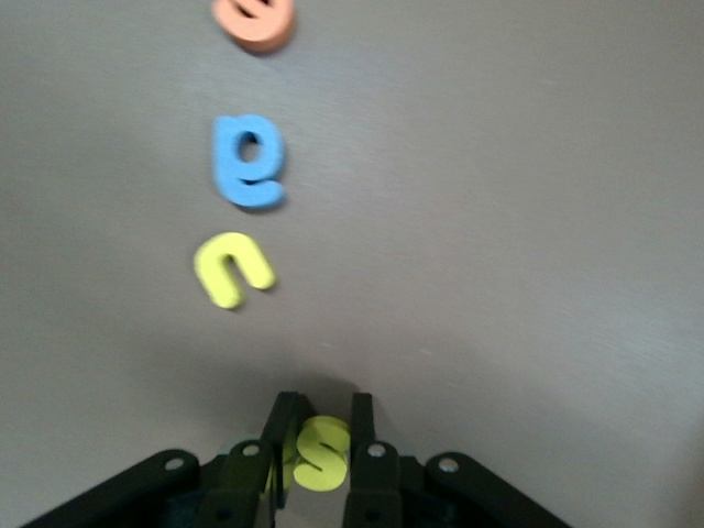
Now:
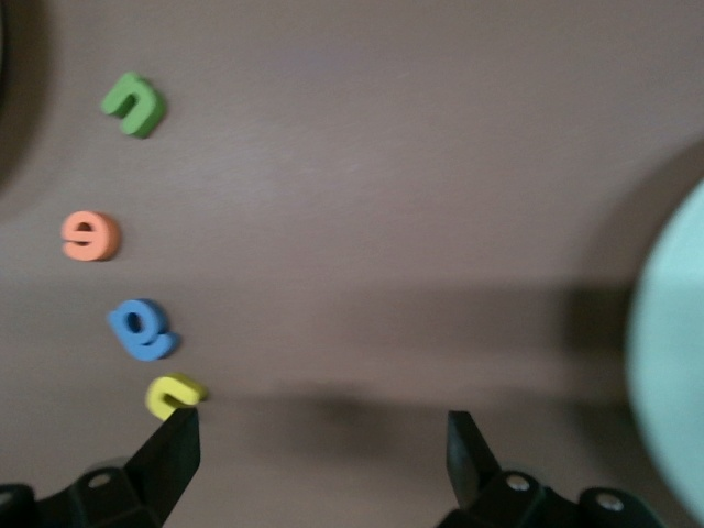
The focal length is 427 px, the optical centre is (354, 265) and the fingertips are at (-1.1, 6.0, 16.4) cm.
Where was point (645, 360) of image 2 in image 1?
out of view
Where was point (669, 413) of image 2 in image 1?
out of view
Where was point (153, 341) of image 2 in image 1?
[257, 183]
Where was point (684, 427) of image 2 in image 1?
out of view
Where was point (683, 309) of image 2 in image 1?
out of view
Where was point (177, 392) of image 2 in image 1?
[247, 263]
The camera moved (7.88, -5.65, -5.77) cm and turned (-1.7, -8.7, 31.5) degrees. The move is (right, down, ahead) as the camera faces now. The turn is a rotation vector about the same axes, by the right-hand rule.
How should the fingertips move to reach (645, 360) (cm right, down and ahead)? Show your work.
In image 1: out of view, so can't triangulate
Depth by eye ≈ 17.1 cm
Right of the camera = (x - centre x) * depth / focal length = (645 - 354) * 17.1 / 427 = 11.7 cm
Down from the camera = (y - centre y) * depth / focal length = (360 - 265) * 17.1 / 427 = 3.8 cm
From the fingertips = (right, down, depth) - fingertips = (11.7, 3.8, 17.1) - (-1.1, 6.0, 16.4) = (12.8, -2.2, 0.7) cm
Would closing now pinch that exact spot? no
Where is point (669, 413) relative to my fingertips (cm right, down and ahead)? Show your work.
In image 1: out of view, so can't triangulate
Depth by eye ≈ 18.1 cm
Right of the camera = (x - centre x) * depth / focal length = (669 - 354) * 18.1 / 427 = 13.4 cm
Down from the camera = (y - centre y) * depth / focal length = (413 - 265) * 18.1 / 427 = 6.3 cm
From the fingertips = (right, down, depth) - fingertips = (13.4, 6.3, 18.1) - (-1.1, 6.0, 16.4) = (14.5, 0.3, 1.7) cm
Would closing now pinch that exact spot? no
